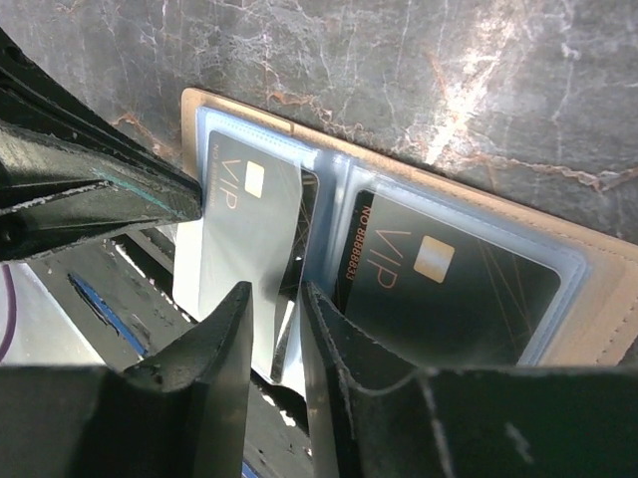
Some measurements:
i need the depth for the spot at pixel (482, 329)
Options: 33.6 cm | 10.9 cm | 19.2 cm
10.9 cm
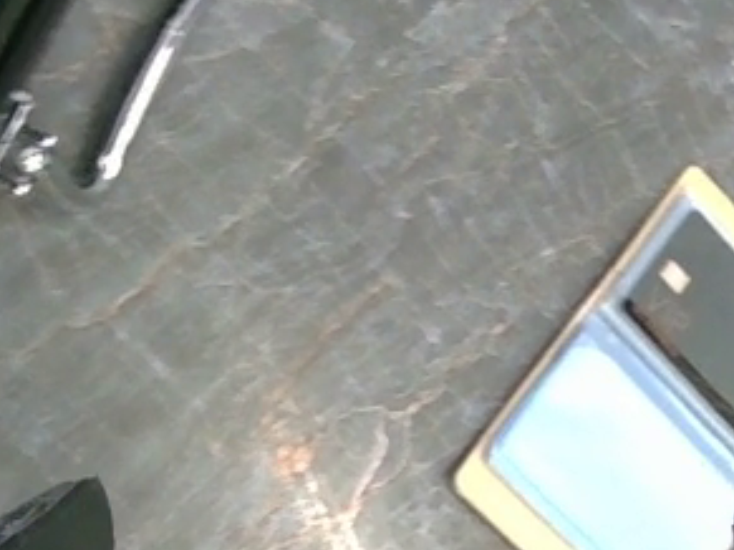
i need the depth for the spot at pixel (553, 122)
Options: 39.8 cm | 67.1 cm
39.8 cm
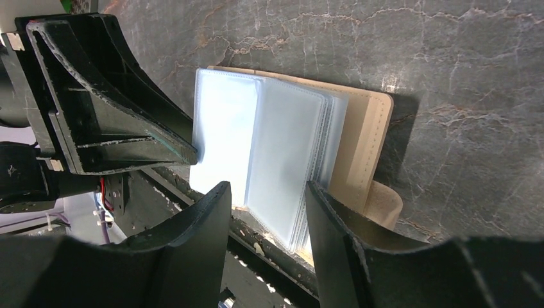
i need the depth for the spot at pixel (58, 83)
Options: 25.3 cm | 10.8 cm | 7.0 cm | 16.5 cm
16.5 cm
